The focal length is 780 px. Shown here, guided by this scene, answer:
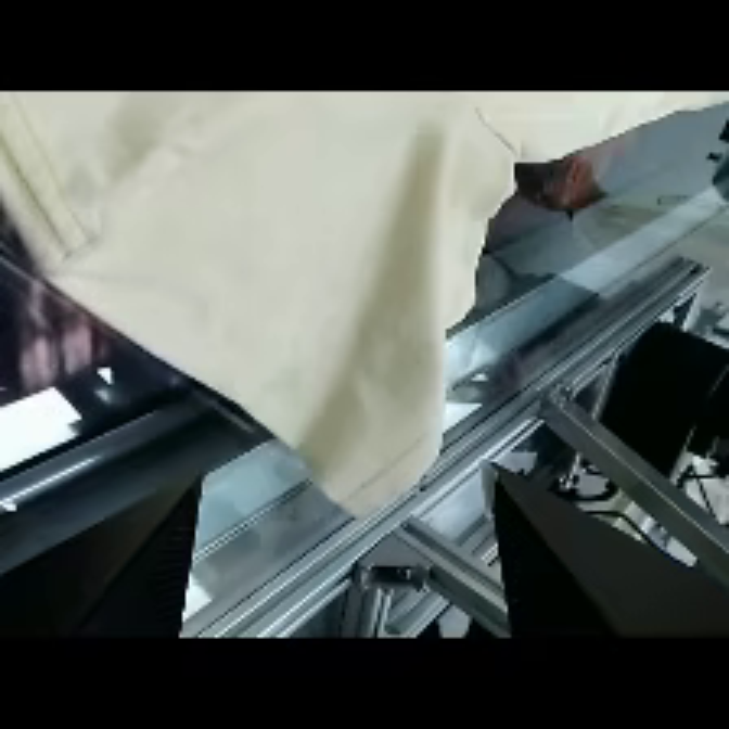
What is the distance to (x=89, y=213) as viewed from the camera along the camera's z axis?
0.652 ft

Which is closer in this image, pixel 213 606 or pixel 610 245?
pixel 213 606

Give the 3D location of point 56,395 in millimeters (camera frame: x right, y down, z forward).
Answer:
(-85, 6, 234)

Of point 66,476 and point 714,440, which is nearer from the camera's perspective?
point 66,476

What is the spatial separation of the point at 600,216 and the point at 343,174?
31.0cm

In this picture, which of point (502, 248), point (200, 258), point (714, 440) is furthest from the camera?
point (714, 440)

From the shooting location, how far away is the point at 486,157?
32.6cm

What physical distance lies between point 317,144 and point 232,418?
10.8 cm

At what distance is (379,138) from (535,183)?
18.8 centimetres

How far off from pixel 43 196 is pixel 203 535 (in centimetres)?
16.0

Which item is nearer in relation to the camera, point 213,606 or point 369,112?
point 369,112

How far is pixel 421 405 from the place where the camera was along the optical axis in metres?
0.312

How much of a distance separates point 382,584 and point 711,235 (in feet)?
1.867

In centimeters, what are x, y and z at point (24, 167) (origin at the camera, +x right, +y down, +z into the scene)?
(-7.3, -4.8, 18.0)

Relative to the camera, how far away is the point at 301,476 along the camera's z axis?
0.345 m

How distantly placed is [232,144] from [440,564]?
0.837 feet

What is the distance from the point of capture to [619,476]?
48.2 centimetres

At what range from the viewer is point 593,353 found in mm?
606

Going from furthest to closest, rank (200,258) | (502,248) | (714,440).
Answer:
1. (714,440)
2. (502,248)
3. (200,258)

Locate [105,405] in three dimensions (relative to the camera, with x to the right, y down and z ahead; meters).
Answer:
(-0.076, 0.009, 0.252)

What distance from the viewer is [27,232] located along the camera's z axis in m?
0.193

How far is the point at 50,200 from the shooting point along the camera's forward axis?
0.189 metres

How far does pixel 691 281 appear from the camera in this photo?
750 mm
